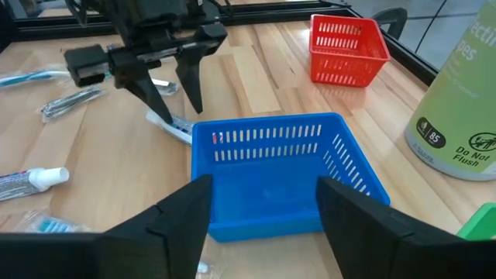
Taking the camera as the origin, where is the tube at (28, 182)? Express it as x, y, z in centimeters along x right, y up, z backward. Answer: (-21.5, -4.1, -24.7)
